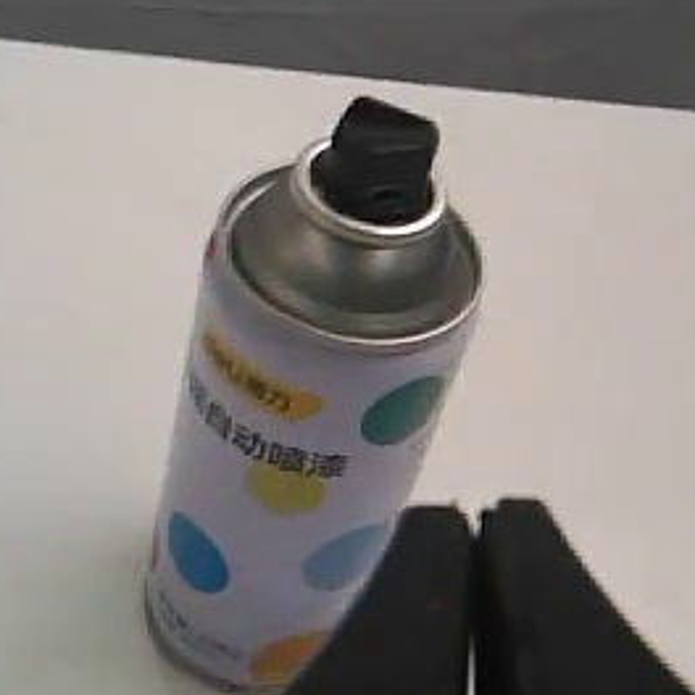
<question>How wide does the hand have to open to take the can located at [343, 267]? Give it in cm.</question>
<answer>roughly 5.4 cm</answer>
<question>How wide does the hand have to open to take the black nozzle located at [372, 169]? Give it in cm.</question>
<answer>roughly 2.0 cm</answer>
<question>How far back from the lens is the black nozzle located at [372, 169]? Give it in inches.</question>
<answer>roughly 9.7 in</answer>
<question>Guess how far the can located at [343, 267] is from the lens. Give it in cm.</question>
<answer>roughly 25.1 cm</answer>
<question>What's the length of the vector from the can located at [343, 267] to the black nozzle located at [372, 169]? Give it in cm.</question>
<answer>roughly 2.0 cm</answer>
